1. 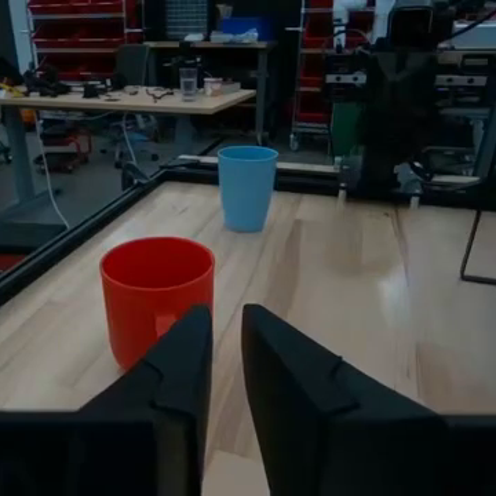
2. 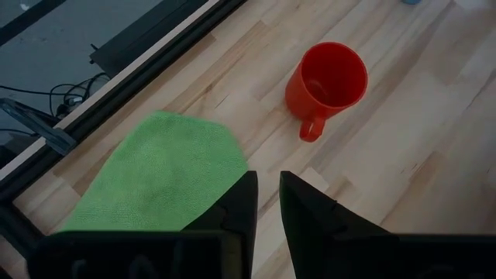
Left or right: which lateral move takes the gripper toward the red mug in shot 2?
Right

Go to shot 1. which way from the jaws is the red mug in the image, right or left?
Left

